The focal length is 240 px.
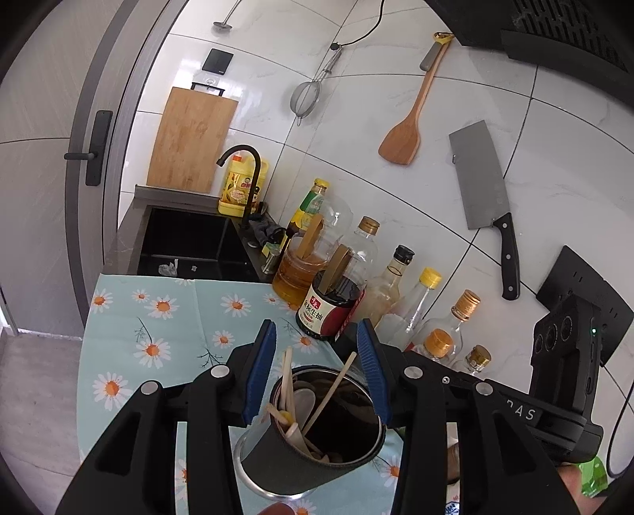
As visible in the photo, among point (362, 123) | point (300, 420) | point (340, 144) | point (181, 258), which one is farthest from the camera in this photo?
point (181, 258)

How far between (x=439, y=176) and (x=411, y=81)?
27.0cm

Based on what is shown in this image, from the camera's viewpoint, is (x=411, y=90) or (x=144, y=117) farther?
(x=144, y=117)

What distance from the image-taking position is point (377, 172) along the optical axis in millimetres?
509

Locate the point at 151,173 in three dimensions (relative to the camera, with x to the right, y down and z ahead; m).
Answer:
(-0.588, -0.323, 0.673)

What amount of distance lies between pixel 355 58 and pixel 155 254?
978mm

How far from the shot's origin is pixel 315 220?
49.3 centimetres

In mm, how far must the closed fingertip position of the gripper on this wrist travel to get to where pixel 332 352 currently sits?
377

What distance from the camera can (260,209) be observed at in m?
0.90

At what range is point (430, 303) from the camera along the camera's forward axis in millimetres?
395

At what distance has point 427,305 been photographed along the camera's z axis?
0.40 m

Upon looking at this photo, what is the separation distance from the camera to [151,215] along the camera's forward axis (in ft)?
2.21

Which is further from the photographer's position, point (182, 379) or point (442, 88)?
point (442, 88)

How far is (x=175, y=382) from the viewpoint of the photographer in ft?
0.92

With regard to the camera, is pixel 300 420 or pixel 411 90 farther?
pixel 411 90

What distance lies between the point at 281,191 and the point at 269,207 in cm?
10.0

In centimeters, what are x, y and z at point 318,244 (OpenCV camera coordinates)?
(-0.1, -4.5, 52.8)

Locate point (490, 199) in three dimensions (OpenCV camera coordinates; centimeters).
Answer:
(26.4, -10.1, 30.0)

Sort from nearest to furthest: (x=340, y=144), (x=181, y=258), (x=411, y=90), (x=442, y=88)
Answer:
(x=442, y=88) → (x=411, y=90) → (x=340, y=144) → (x=181, y=258)

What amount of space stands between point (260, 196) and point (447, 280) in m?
0.78

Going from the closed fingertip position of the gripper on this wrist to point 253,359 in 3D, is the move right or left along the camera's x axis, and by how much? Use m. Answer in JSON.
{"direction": "left", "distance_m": 0.025}

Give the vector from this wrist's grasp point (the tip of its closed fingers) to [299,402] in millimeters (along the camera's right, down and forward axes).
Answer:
(-19, 104, 88)

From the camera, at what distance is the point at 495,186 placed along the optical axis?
29.0cm

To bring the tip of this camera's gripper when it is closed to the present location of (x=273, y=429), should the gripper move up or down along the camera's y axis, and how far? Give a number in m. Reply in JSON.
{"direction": "down", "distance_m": 0.084}

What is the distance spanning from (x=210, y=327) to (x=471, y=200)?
498mm

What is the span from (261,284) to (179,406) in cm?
53.1

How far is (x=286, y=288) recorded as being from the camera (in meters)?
0.56
